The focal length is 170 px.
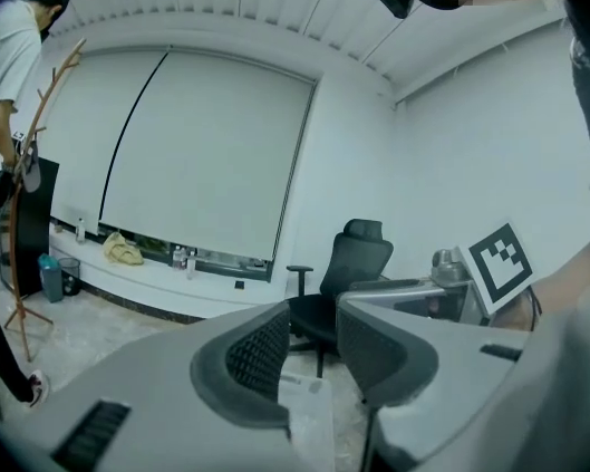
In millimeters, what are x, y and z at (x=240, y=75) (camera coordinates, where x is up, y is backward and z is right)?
(1534, -1201, -572)

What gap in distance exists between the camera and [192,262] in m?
1.229

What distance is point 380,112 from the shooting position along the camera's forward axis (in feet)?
4.697

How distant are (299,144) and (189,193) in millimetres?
1058

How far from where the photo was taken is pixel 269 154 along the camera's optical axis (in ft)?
4.539

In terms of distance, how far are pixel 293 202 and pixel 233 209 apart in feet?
1.667

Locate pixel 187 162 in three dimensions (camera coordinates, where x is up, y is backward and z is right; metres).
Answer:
(0.595, -1.222, -0.906)

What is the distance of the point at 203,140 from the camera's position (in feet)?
4.024

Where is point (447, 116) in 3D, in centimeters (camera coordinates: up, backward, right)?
(104.0, -92.1, 133.3)

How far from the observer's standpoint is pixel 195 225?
4.281 ft

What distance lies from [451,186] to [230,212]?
179.1cm

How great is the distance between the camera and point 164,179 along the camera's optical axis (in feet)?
3.901

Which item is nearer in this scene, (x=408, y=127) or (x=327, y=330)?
(x=327, y=330)

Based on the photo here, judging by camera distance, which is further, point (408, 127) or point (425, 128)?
point (408, 127)

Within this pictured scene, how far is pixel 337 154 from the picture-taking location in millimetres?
1363

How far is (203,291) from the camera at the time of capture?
47.17 inches

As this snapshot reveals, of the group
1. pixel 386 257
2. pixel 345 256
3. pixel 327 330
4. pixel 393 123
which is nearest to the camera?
pixel 327 330

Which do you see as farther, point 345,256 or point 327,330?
point 345,256

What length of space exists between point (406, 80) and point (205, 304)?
298.4 centimetres

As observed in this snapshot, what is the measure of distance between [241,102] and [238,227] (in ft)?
3.760

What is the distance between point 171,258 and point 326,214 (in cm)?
140.6

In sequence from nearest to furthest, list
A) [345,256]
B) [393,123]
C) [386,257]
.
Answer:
[386,257], [345,256], [393,123]

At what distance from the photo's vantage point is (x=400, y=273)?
1336 millimetres
